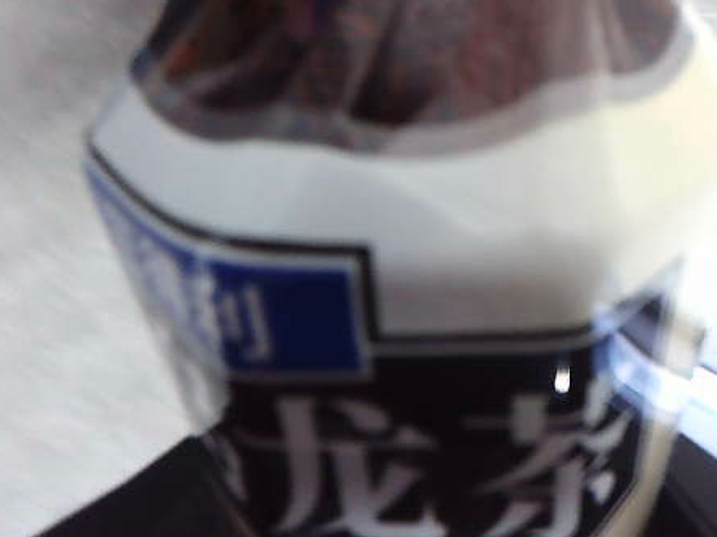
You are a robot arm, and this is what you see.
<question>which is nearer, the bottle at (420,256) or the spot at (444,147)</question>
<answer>bottle at (420,256)</answer>
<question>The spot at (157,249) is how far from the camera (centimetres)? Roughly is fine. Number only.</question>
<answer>13</answer>
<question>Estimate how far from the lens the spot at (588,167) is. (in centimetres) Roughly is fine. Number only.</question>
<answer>30</answer>
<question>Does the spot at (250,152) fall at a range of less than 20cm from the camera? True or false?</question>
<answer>True</answer>
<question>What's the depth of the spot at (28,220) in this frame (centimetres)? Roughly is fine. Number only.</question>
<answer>21</answer>
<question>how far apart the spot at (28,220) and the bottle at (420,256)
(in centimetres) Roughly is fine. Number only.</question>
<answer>18</answer>
